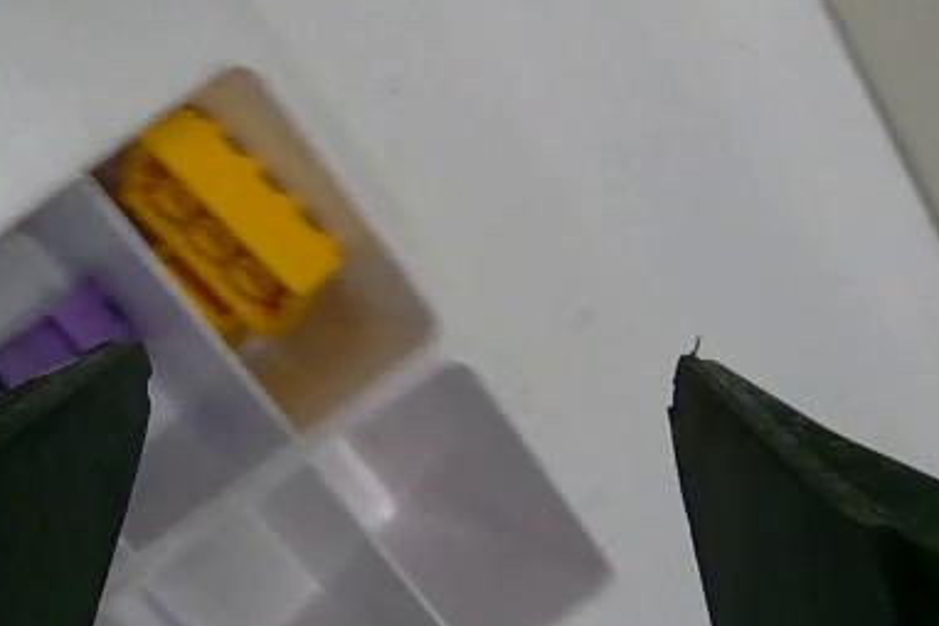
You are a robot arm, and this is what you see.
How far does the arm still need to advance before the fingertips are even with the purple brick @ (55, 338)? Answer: ~8.0 cm
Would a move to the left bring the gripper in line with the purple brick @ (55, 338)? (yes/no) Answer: Yes
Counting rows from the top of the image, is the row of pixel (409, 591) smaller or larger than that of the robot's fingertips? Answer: Larger
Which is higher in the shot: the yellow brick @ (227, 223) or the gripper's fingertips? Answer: The yellow brick @ (227, 223)
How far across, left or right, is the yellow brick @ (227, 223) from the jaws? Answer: Left: 5.4 cm
